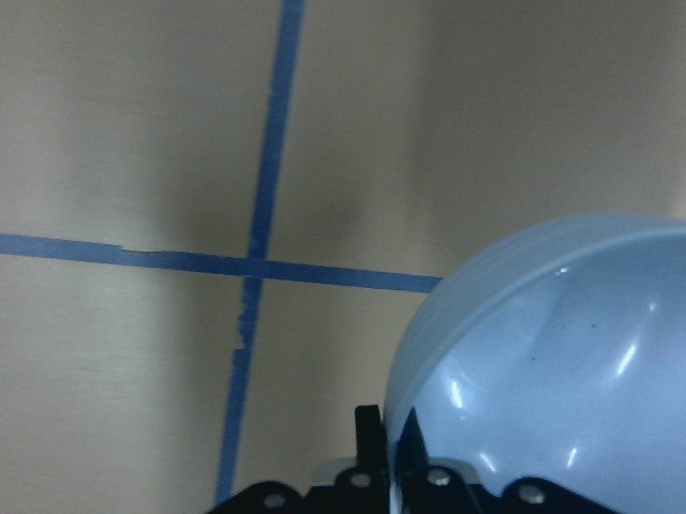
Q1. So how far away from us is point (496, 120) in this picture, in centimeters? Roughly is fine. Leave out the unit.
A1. 25

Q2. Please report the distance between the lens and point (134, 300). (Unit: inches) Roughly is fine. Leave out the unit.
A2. 10

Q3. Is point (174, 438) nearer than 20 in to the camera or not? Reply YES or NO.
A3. YES.

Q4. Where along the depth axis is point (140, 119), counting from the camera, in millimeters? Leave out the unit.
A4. 224

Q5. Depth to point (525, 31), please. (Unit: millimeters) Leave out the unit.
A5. 234

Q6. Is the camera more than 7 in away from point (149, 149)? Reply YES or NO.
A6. YES.

